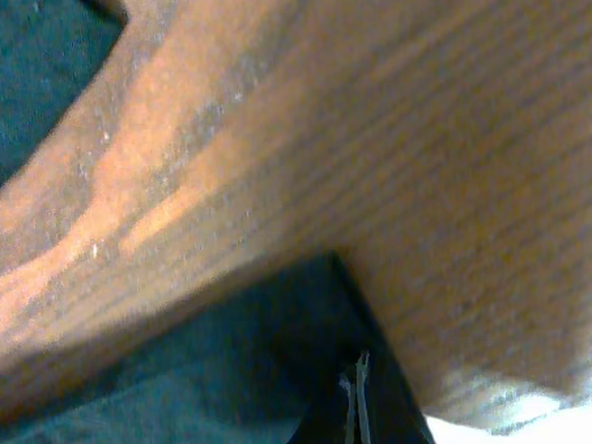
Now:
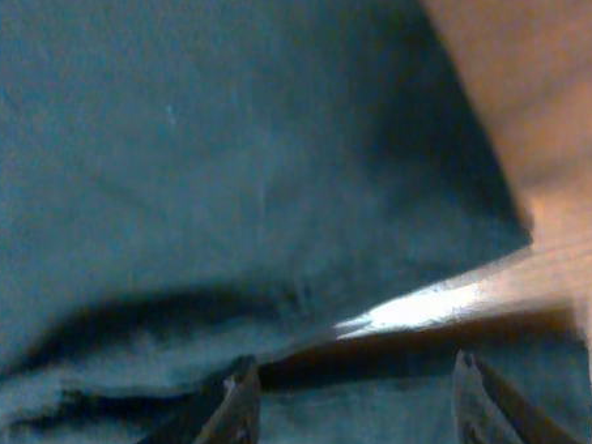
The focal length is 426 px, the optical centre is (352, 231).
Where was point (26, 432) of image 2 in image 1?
out of view
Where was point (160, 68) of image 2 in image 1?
out of view
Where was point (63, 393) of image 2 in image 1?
out of view
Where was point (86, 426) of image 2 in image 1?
out of view
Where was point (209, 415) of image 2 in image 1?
on the gripper
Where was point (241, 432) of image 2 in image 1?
on the gripper
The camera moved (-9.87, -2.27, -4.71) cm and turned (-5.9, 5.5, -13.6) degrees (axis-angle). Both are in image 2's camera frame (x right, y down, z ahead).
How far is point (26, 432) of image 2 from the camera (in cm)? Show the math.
Match in image 1: out of view, so can't triangulate
Depth ~ 21.4 cm
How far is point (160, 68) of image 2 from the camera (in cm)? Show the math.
Match in image 1: out of view, so can't triangulate
Depth ~ 15.9 cm
